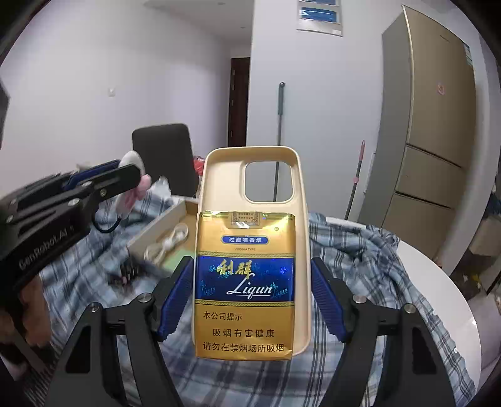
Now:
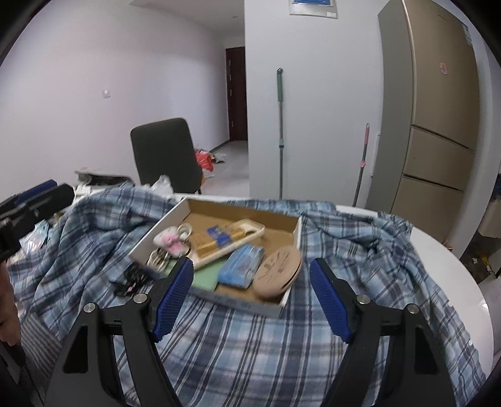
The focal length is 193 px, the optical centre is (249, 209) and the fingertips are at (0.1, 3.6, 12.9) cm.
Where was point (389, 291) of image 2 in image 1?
[372, 296]
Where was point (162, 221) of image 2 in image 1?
[159, 220]
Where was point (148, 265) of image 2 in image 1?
[144, 259]
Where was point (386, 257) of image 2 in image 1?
[370, 264]
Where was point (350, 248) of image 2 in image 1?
[337, 256]
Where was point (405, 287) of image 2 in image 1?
[387, 293]
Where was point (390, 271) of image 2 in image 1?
[373, 277]
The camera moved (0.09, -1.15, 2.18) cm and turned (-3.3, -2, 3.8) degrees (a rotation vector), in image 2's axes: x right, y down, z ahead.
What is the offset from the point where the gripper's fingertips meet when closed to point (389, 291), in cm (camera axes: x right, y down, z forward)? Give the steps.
In image 1: (372, 296)
Lens distortion: too large to triangulate
Depth by eye ≈ 20.1 cm
Right of the camera ≈ 19.7 cm
Down from the camera ≈ 11.6 cm
Offset = (right, down, depth) − fingertips = (19.7, 11.6, 20.1) − (0.1, 3.6, 12.9) = (19.6, 8.0, 7.2) cm
If I closed now, would that point be between the fingertips? no
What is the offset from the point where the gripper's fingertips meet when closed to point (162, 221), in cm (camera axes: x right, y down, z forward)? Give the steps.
In image 1: (159, 220)
Lens distortion: small
Without the rotation = (159, 220) rotated by (3.3, 2, -3.8) degrees = (168, 214)
Shift in y = 214 − 221 = -7 px, too small to triangulate
Depth by eye ≈ 33.3 cm
Right of the camera ≈ -16.2 cm
Down from the camera ≈ 2.3 cm
Offset = (right, down, depth) − fingertips = (-16.2, 2.3, 33.3) − (0.1, 3.6, 12.9) = (-16.3, -1.3, 20.4) cm
If I closed now, would that point be between the fingertips? no
